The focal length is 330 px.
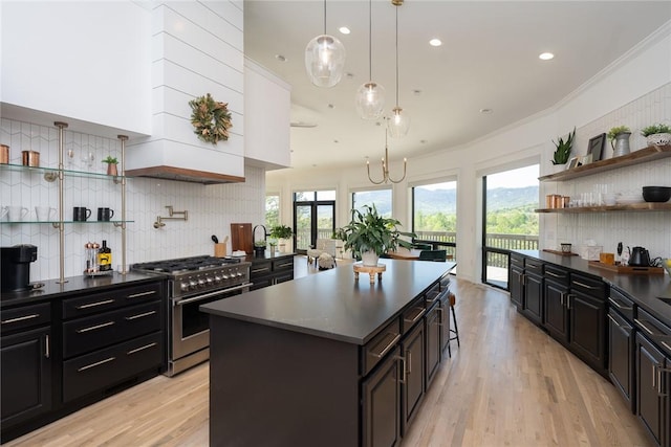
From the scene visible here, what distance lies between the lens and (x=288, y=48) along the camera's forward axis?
3656 mm

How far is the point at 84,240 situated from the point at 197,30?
6.99 feet

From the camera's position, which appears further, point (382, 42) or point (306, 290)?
point (382, 42)

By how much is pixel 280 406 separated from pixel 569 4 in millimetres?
3717

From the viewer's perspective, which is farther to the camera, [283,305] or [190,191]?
[190,191]

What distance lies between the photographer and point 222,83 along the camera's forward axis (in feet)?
10.9

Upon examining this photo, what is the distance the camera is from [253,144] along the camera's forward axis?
157 inches

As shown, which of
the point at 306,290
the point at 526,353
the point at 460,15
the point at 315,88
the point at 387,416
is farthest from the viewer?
the point at 315,88

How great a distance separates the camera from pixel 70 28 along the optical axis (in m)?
2.38

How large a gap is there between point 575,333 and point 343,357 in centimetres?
307

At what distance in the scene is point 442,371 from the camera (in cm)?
311

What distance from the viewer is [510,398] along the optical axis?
2.64 m

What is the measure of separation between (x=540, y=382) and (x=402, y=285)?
5.48 feet

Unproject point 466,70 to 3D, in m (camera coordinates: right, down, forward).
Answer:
(1.57, -1.84, 3.98)

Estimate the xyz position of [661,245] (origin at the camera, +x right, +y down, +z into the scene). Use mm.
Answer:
(3138, 212, 3195)

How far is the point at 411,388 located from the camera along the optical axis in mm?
2062

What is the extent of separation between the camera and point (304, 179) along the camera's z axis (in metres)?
12.3

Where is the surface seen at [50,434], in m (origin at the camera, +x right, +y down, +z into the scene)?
(-1.85, 1.38, 2.15)

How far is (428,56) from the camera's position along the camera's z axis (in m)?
3.65

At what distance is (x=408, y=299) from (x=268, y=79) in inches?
132

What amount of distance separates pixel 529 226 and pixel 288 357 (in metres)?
5.72

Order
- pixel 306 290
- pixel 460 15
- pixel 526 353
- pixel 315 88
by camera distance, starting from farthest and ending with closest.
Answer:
1. pixel 315 88
2. pixel 526 353
3. pixel 460 15
4. pixel 306 290

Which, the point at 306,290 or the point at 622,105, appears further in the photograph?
the point at 622,105
